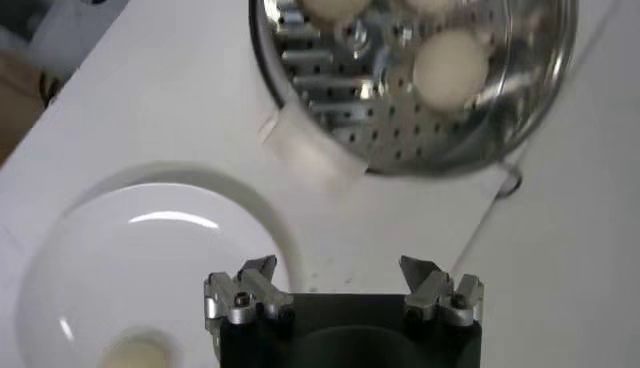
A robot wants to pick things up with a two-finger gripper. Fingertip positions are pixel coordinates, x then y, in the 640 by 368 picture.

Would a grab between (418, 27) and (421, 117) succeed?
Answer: No

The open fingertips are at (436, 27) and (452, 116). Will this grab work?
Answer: Yes

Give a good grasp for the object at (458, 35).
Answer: [[447, 26], [449, 116]]

